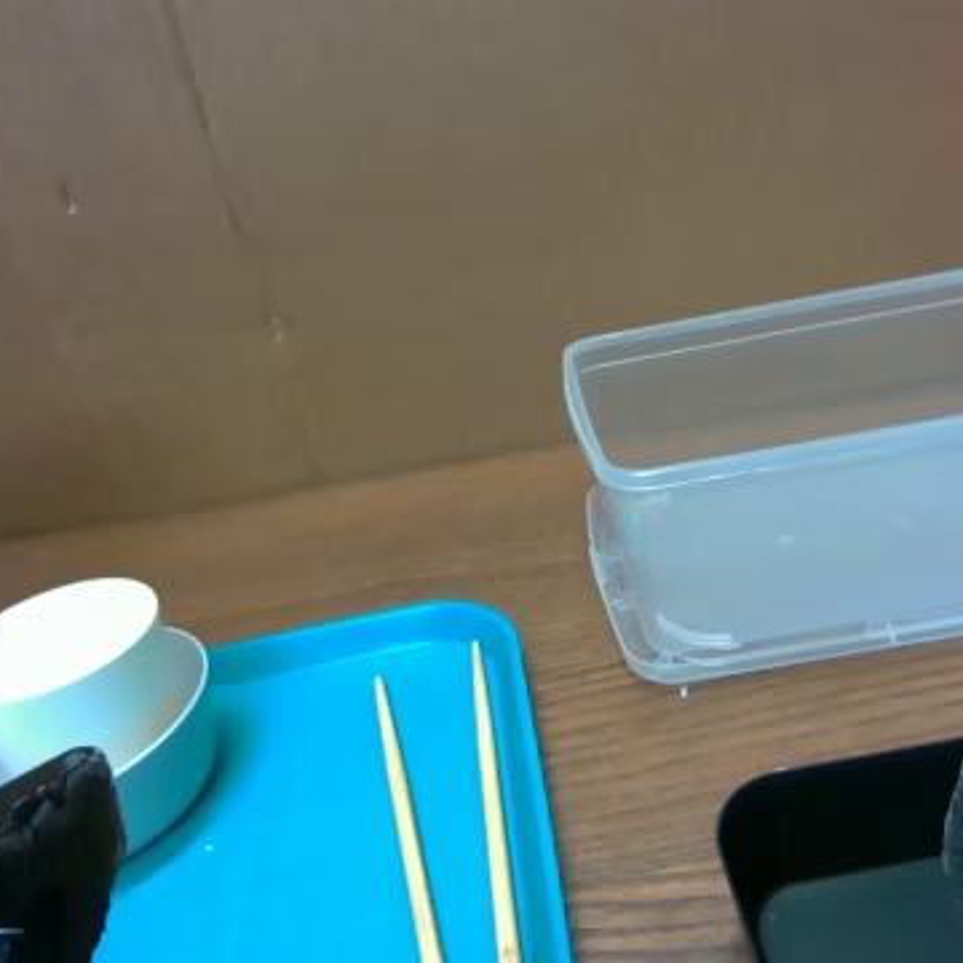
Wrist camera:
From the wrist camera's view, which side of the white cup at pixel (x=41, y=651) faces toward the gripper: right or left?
right
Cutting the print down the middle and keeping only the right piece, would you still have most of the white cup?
no
